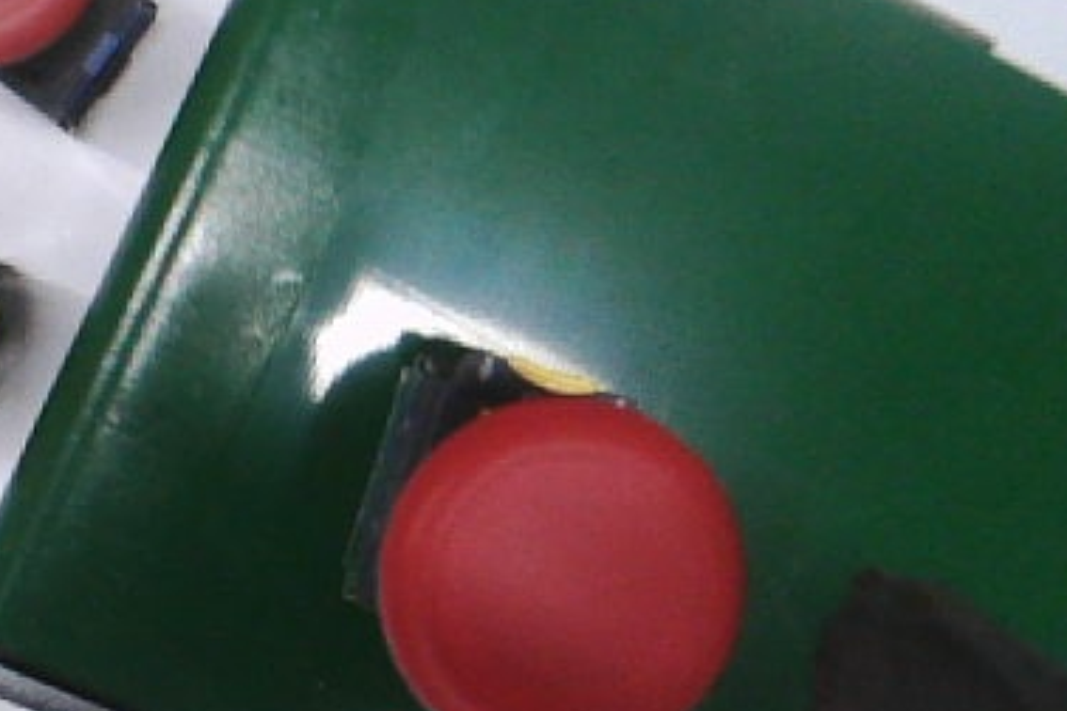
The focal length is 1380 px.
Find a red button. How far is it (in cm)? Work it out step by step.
Position in the image: (560, 554)
Endpoints: (382, 579), (743, 579)
Size in pixels = 743 − 382 = 361 px
True size ≈ 3.9 cm
Depth = focal length × true size ÷ size in pixels = 1380 × 3.9 ÷ 361 = 14.9 cm
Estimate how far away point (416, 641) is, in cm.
14.7
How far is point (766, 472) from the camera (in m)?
0.224
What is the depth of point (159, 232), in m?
0.214
